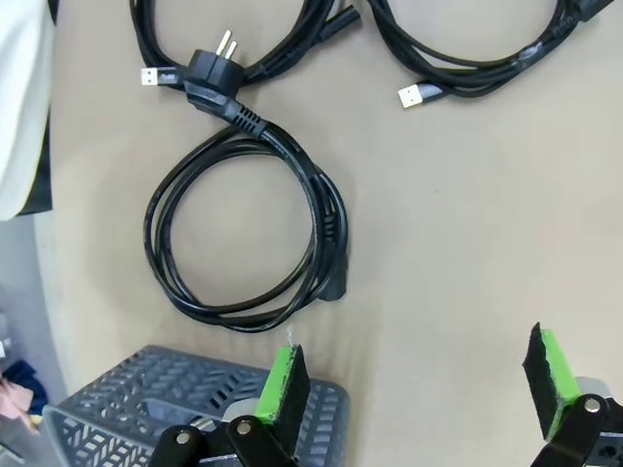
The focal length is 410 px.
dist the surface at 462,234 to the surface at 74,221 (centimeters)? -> ~33.6 centimeters
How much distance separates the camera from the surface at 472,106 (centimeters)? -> ~24.3 centimeters
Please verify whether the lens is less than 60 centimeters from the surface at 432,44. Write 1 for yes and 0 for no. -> 1
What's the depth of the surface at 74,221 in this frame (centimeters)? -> ~33.9 centimeters
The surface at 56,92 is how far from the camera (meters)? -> ~0.311 meters
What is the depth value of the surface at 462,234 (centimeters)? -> ~26.5 centimeters
